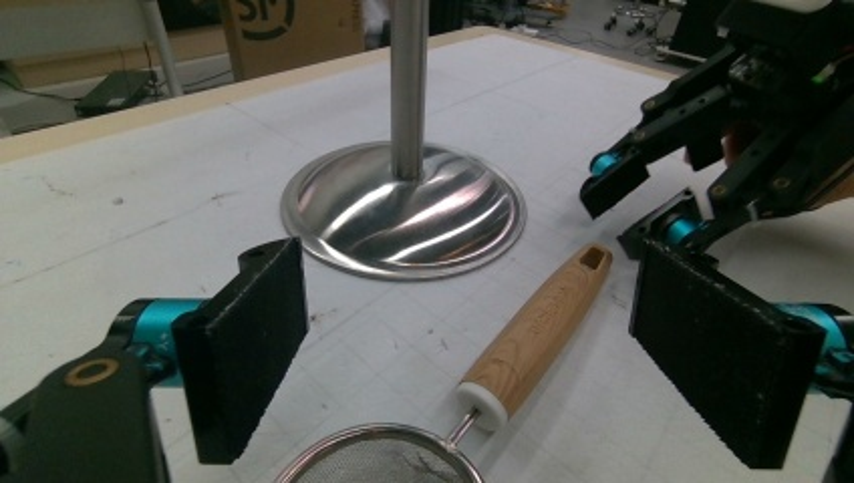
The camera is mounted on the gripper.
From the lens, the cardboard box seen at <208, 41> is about 228.1 cm away.
